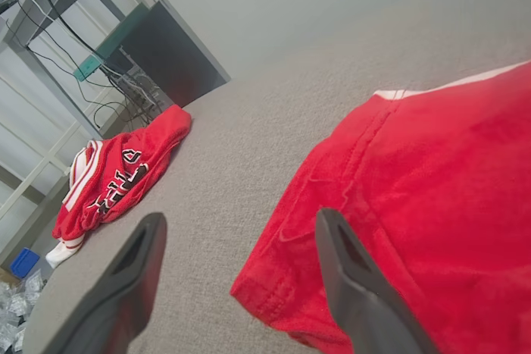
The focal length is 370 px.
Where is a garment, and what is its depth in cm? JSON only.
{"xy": [120, 164], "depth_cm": 54.1}
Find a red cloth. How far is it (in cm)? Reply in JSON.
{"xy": [521, 184], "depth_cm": 12.4}
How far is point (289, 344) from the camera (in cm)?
20.1
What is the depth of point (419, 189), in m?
0.149
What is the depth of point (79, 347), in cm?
6.5
